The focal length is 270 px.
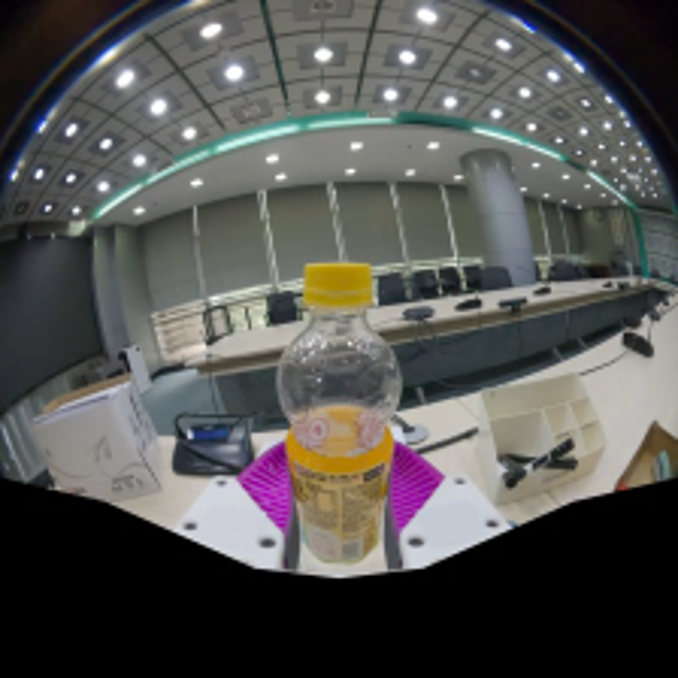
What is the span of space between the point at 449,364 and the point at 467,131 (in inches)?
134.56

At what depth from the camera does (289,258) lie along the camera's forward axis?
4.844 meters

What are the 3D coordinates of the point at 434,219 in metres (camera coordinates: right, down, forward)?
(2.165, -2.707, 5.335)

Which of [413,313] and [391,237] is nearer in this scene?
[413,313]

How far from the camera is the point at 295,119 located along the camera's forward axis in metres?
2.320

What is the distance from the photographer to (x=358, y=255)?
16.894 ft

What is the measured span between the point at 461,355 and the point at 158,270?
5.293 metres

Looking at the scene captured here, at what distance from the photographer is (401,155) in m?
3.571

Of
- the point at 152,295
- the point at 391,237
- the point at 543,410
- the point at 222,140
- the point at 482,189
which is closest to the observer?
the point at 543,410

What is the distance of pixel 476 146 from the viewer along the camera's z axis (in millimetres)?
2980

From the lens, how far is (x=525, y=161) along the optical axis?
10.329 ft

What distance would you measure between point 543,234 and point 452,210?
3615mm

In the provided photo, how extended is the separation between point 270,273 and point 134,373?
3068 mm

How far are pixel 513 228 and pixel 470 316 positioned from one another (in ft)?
9.826

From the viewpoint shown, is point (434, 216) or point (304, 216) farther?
point (434, 216)

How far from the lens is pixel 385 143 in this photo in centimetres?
309.6

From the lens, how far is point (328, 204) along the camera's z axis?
189.12 inches

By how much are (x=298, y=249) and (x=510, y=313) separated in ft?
13.521

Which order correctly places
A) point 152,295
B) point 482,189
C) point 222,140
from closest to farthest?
point 222,140 → point 482,189 → point 152,295

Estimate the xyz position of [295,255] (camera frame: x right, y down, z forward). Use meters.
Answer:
(-0.848, -1.578, 4.861)

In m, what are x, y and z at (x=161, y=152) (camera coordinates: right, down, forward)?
(-2.068, -2.158, 1.899)

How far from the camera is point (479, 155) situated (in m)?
3.097

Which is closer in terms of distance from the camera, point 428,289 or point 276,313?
point 276,313
